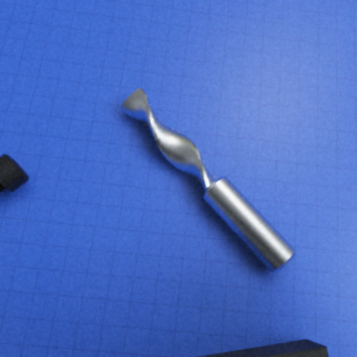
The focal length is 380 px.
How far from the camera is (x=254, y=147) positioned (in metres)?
0.152

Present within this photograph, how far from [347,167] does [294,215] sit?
31 millimetres

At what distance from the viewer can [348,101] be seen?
15.8 cm

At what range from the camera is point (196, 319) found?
0.134 metres

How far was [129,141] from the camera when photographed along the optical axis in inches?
6.02

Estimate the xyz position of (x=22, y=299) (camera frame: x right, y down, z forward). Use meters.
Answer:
(-0.053, 0.041, 0.137)

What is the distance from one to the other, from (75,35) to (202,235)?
0.100m

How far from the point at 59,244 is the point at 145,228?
0.031 m

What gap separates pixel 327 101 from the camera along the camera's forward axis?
158mm

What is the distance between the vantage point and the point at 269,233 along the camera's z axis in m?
0.131

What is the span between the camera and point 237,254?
0.460 ft

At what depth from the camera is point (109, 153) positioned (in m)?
0.152

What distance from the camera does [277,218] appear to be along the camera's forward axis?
14.4 cm

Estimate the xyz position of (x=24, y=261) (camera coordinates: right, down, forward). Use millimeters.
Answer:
(-54, 29, 140)

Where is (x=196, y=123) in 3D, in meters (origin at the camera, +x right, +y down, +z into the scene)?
(0.008, -0.022, 0.155)
